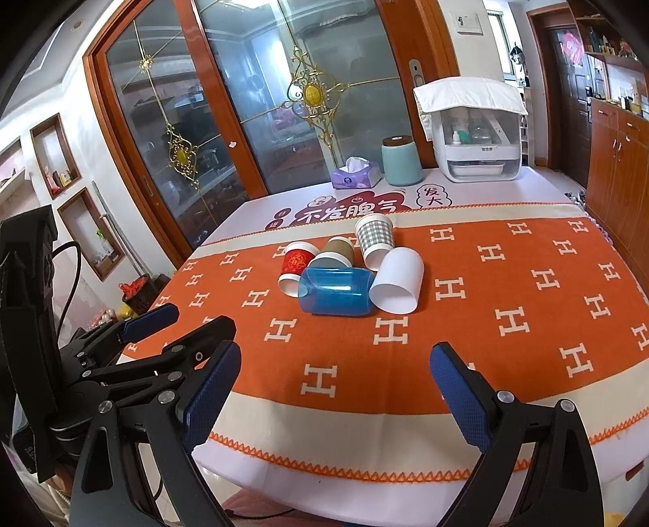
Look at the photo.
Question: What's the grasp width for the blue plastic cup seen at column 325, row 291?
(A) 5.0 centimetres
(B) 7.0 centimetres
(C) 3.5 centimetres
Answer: (B) 7.0 centimetres

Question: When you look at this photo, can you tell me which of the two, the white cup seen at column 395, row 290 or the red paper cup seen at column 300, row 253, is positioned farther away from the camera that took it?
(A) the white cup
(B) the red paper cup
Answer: (B) the red paper cup

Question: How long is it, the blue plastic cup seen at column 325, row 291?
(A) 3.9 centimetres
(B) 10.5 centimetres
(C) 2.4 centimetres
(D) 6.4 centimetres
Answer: (B) 10.5 centimetres

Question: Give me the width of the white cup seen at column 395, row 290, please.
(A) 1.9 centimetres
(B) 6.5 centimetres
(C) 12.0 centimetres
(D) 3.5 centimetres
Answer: (B) 6.5 centimetres

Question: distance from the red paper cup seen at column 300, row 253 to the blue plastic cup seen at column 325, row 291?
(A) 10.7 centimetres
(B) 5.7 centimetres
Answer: (A) 10.7 centimetres

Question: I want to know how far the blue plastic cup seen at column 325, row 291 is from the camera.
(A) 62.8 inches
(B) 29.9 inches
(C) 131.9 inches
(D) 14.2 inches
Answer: (D) 14.2 inches

